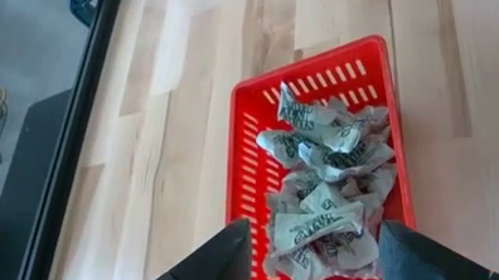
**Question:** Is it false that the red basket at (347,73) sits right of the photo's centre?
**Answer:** no

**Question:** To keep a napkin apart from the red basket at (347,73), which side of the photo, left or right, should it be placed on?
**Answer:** left

